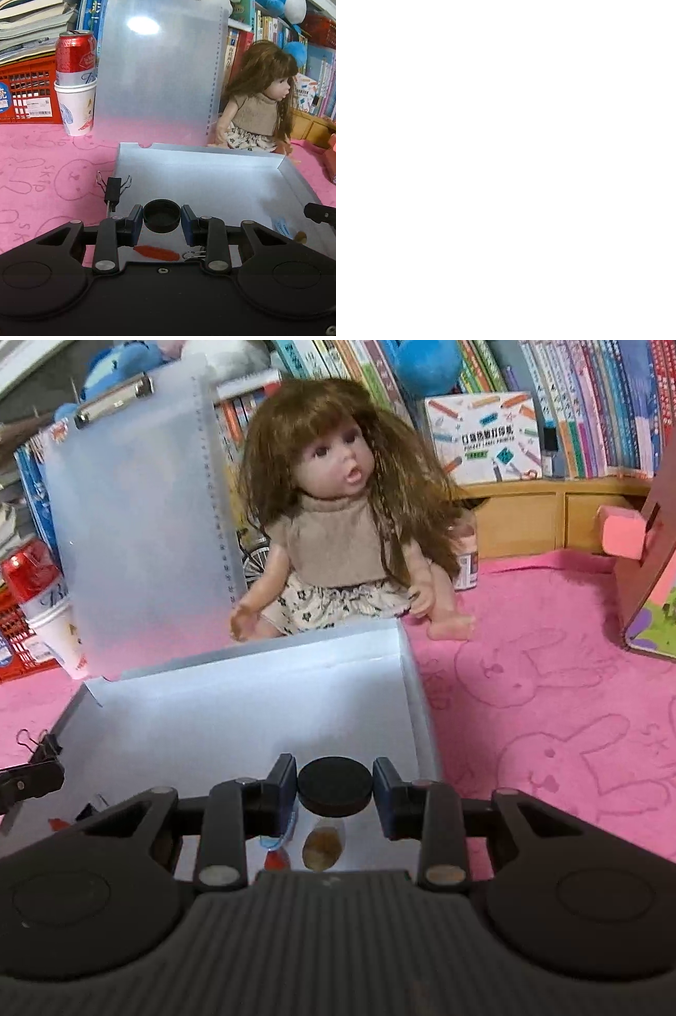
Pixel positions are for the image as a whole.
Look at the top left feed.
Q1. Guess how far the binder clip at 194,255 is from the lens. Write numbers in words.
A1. eighteen centimetres

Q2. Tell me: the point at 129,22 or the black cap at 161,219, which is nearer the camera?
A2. the black cap at 161,219

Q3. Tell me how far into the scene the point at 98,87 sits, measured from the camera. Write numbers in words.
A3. twenty-nine centimetres

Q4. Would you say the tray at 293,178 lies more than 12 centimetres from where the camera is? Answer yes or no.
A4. yes

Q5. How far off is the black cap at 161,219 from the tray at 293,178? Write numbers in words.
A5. twenty-seven centimetres

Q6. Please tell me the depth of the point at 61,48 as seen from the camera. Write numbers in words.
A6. twenty-one centimetres

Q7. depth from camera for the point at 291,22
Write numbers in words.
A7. thirty-two centimetres

